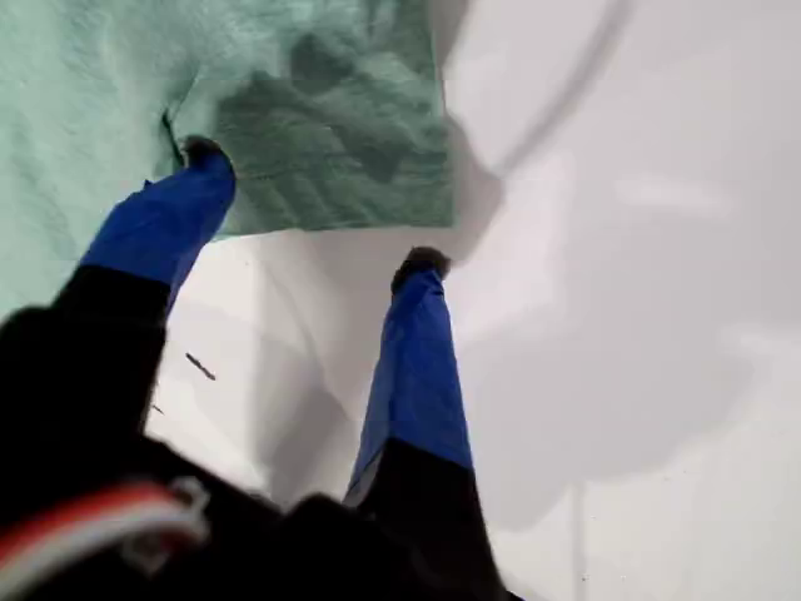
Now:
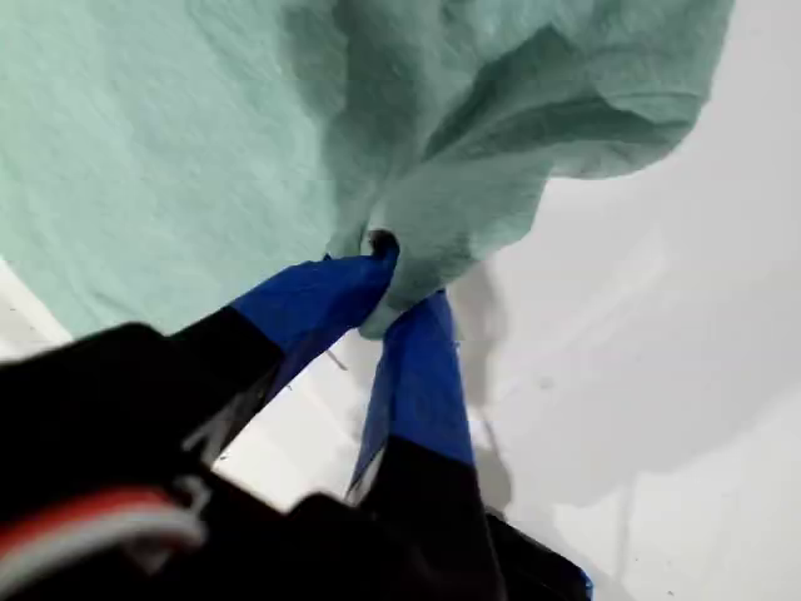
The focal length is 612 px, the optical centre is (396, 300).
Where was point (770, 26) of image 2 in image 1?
out of view
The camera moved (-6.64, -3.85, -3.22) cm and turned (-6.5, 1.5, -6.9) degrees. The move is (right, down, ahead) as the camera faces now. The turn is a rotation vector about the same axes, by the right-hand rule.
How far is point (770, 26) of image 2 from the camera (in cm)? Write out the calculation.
Same point in image 1: out of view, so can't triangulate
Depth ≈ 18.2 cm
